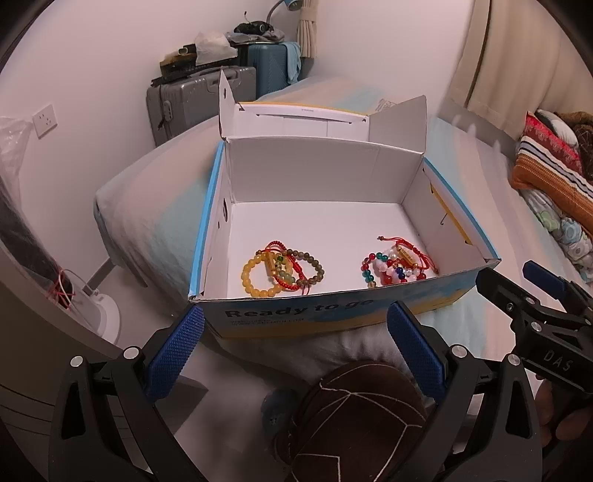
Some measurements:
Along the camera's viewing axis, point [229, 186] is 0.343 metres out.
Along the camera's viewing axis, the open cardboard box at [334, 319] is 0.214 metres out.
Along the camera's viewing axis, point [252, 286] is 0.279 metres out.
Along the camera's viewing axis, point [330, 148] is 0.319 metres out.
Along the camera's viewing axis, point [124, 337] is 0.658 metres out.
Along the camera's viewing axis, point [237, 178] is 0.337 metres out.
